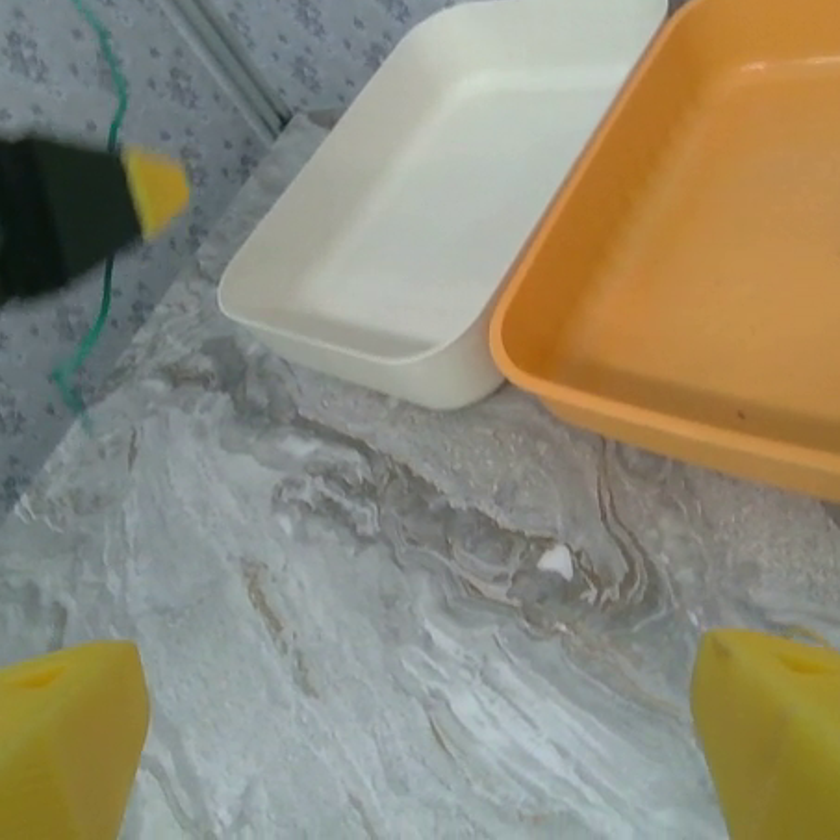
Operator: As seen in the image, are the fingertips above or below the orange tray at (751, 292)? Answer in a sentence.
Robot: The fingertips appear below the orange tray at (751, 292) in the image.
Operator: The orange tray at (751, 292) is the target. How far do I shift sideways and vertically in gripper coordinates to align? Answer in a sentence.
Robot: It's 205 millimetres to the right and 56 millimetres down.
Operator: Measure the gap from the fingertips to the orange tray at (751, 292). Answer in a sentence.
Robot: The orange tray is 407 millimetres away.
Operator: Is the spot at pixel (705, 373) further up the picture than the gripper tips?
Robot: Yes.
